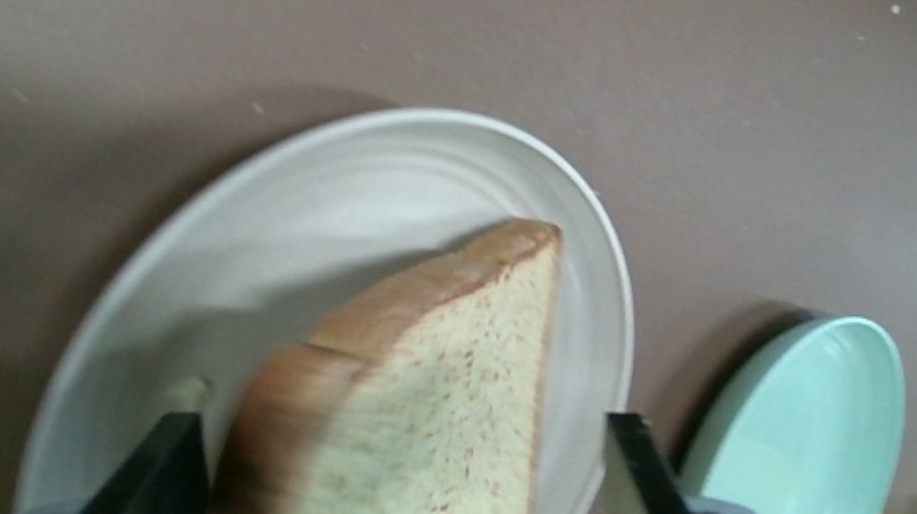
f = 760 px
**Are my fingertips within 10 mm of the slice located at column 407, row 456? (yes/no)**
no

